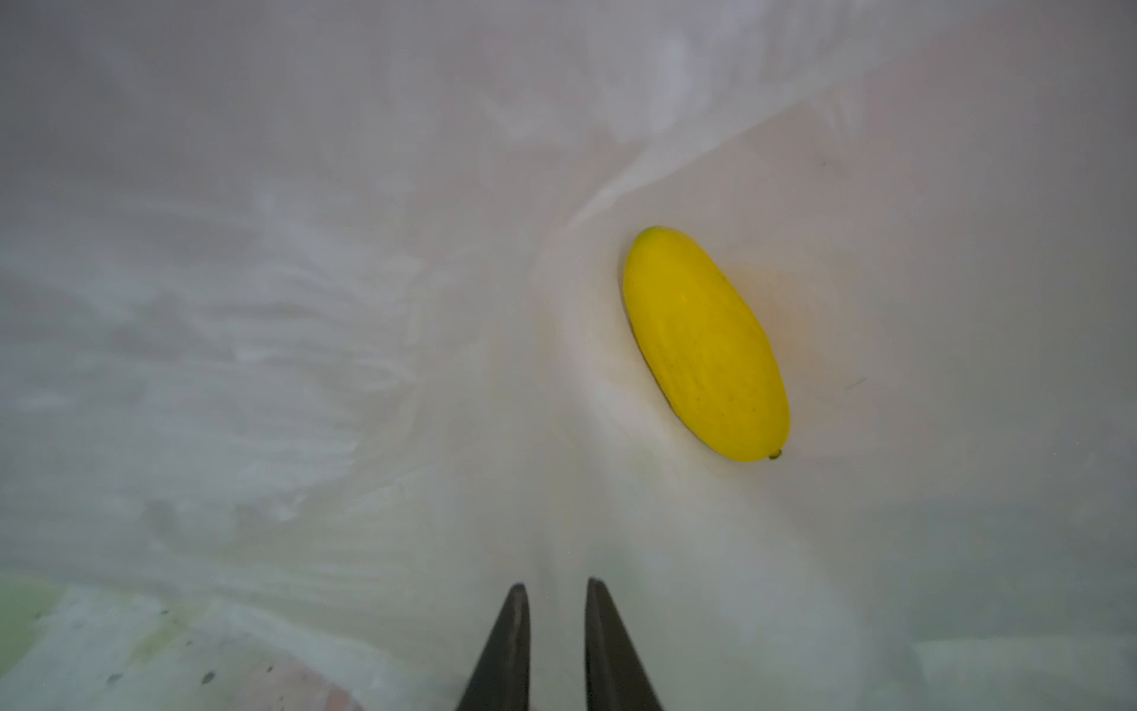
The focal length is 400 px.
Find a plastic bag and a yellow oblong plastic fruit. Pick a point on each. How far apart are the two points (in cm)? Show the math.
Plastic bag: at (337, 416), depth ≈ 13.6 cm
Yellow oblong plastic fruit: at (700, 336), depth ≈ 18.9 cm
Gap in the image plane ≈ 14.6 cm
Depth gap = 18.9 - 13.6 = 5.3 cm
Straight-line distance = sqrt(gap in the image plane^2 + depth gap^2) = sqrt(14.6^2 + 5.3^2) = 15.5 cm
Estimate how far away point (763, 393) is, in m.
0.189
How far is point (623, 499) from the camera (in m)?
0.179
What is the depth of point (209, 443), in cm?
11.7
